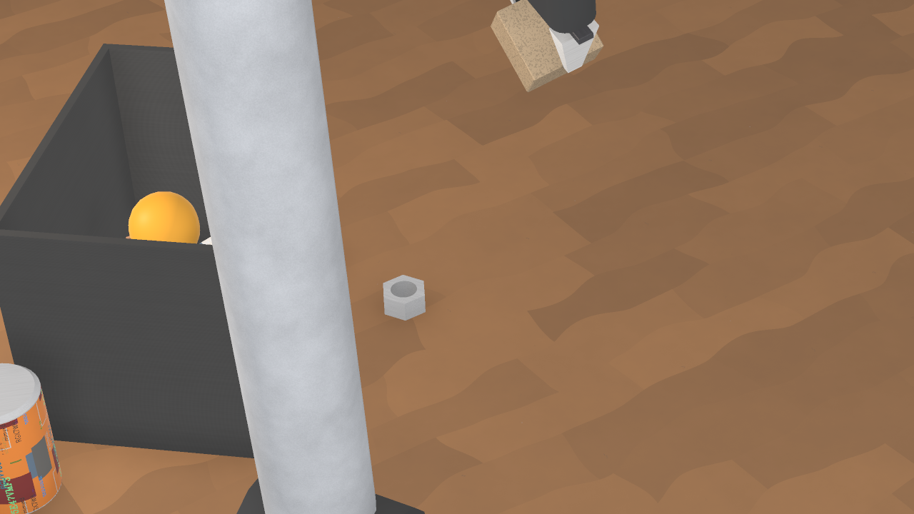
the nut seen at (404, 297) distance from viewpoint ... 157 cm.
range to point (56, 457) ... 136 cm.
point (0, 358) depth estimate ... 151 cm.
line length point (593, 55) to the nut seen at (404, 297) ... 39 cm.
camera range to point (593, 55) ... 126 cm.
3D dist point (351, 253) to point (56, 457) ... 39 cm.
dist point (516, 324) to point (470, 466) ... 19 cm.
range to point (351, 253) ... 162 cm.
